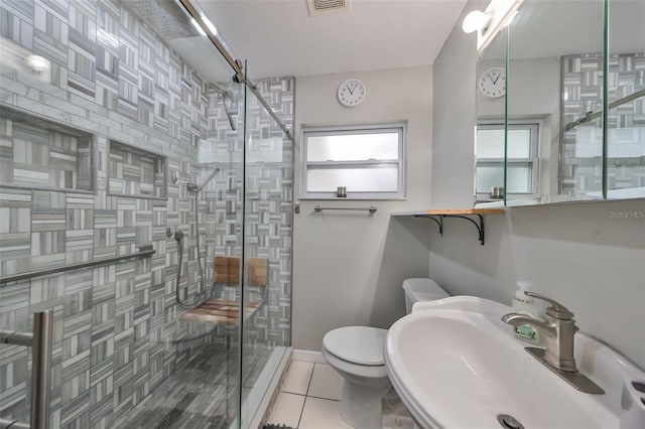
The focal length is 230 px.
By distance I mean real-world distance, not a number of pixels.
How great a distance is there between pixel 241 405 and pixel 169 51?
203 centimetres

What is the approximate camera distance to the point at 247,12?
136cm

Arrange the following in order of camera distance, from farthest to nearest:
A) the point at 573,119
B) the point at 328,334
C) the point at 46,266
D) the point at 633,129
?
the point at 328,334
the point at 46,266
the point at 573,119
the point at 633,129

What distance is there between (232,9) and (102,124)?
94 centimetres

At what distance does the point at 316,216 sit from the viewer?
1898 millimetres

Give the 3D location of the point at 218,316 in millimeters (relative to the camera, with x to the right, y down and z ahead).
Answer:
(-659, 646, 1481)

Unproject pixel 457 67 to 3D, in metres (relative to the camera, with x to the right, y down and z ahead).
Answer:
(0.81, -0.88, 1.41)

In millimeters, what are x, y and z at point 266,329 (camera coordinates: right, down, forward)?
(-410, 846, 1719)

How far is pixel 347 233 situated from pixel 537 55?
1378 millimetres

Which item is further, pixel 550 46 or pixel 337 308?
pixel 337 308

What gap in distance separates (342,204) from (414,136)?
77 centimetres

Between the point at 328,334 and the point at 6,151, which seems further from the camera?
the point at 328,334

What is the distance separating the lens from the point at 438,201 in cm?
164

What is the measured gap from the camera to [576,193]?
624 millimetres

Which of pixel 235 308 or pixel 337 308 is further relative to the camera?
pixel 337 308

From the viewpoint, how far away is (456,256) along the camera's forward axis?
1389mm

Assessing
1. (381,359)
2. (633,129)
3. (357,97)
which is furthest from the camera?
(357,97)

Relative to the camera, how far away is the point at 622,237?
21.3 inches

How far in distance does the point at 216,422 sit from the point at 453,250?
5.25 ft

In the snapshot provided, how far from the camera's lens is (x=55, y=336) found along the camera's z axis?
0.91 metres

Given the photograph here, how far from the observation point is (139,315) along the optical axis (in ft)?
4.17

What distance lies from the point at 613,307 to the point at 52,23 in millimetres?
2028

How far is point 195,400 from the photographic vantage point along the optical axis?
49.9 inches
